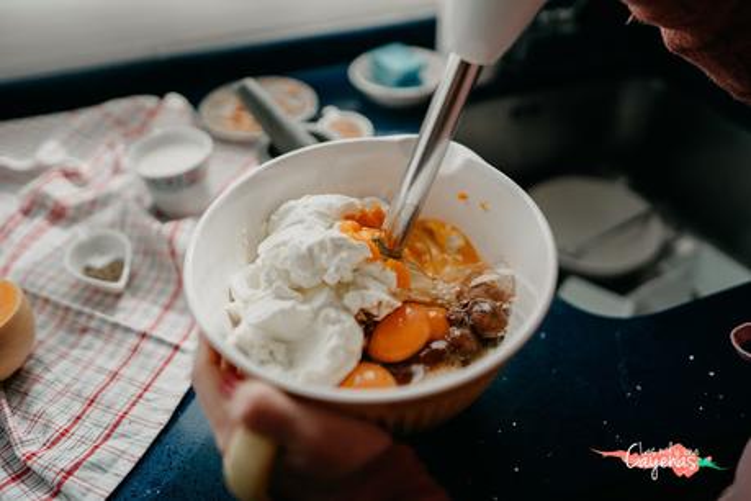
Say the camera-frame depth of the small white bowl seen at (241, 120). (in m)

I'd say 0.910 m.

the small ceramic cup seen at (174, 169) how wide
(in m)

About 0.082 m across.

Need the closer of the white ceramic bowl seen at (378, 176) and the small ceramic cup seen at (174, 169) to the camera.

The white ceramic bowl sits closer.

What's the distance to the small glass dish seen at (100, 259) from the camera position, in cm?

Approximately 75.7 cm.

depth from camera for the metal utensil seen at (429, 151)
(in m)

Close to 0.598 m.

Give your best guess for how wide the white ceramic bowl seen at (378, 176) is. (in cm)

About 25.3 cm across.

